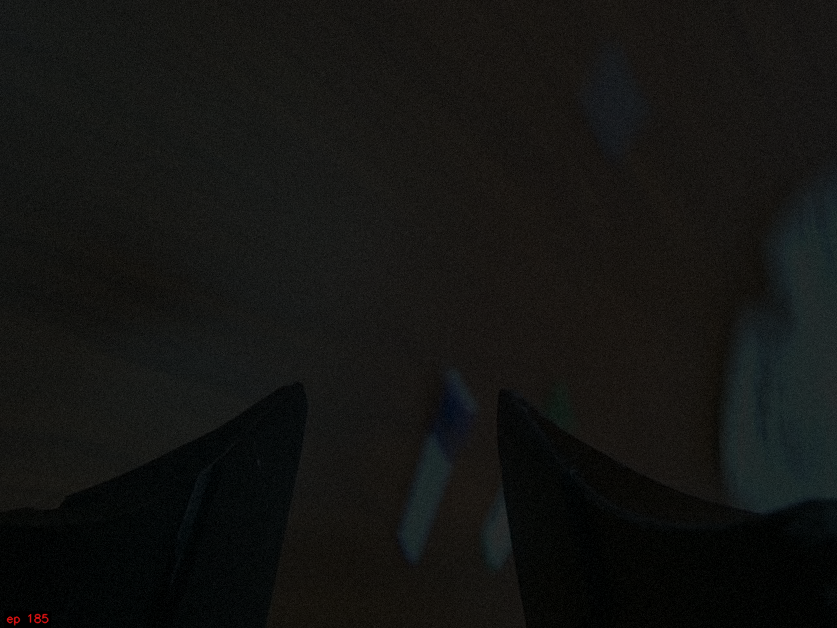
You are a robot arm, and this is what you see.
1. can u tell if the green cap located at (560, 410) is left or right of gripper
right
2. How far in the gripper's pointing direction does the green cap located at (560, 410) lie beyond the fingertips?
approx. 0.107 meters
